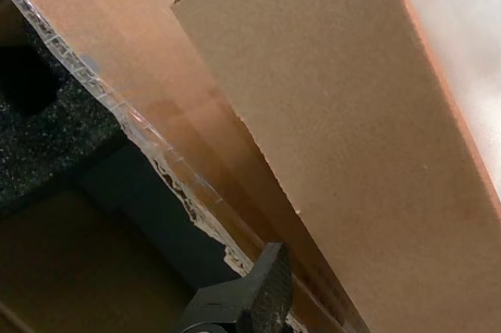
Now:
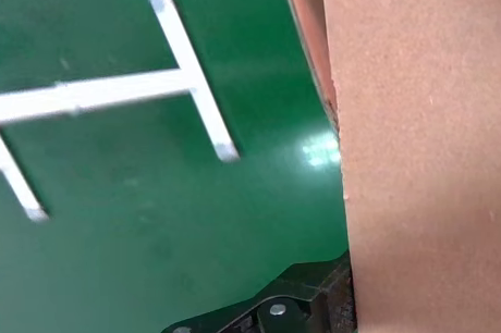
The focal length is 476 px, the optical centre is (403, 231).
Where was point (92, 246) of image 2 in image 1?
out of view
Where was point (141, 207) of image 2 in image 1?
out of view
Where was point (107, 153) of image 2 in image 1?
out of view
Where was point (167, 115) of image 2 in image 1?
out of view
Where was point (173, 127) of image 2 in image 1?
out of view
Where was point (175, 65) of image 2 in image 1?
out of view
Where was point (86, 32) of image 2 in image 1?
out of view
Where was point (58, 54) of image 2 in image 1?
out of view
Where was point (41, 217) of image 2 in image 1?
out of view
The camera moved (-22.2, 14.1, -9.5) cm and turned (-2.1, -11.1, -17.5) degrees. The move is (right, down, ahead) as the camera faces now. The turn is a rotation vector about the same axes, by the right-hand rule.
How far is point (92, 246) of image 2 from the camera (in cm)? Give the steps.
In image 1: out of view, so can't triangulate
Estimated depth ≈ 190.3 cm
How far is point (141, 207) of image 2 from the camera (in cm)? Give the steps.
In image 1: out of view, so can't triangulate
Estimated depth ≈ 172.5 cm
